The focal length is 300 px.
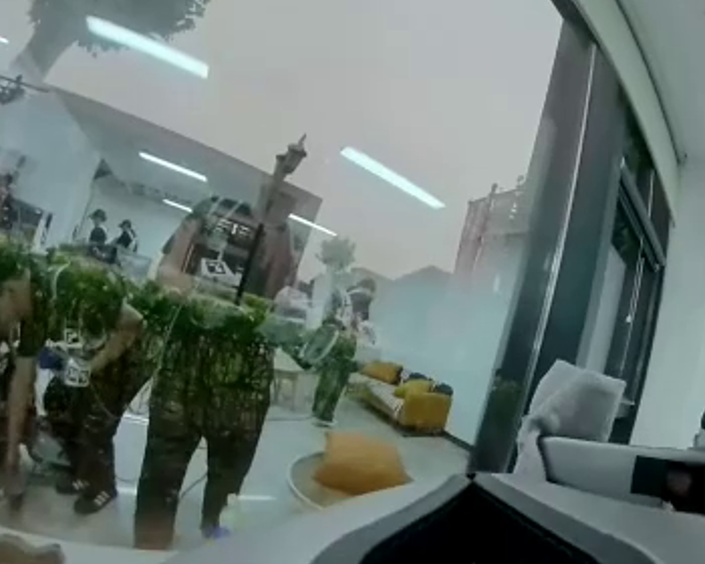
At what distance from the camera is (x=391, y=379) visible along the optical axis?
29.09 inches

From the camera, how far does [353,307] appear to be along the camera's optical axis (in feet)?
2.461

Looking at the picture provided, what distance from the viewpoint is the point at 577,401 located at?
125 millimetres

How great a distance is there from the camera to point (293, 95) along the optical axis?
68.8cm

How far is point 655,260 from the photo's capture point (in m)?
1.013

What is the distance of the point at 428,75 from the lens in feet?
2.617

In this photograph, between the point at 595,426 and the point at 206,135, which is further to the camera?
the point at 206,135

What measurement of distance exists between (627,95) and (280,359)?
1.343 meters

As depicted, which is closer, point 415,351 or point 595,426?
point 595,426

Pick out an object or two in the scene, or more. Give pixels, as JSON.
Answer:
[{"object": "glass", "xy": [260, 83]}]

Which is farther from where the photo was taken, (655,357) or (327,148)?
(655,357)

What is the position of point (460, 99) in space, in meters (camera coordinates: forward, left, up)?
(0.839, -0.288, 0.570)

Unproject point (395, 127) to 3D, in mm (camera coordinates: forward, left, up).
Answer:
(785, -95, 411)

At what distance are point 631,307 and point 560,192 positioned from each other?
2.396 feet

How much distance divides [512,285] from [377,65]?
2.452 ft

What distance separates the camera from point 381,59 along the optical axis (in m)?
0.749

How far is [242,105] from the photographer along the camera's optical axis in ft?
2.147

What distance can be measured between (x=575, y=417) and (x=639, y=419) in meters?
1.617
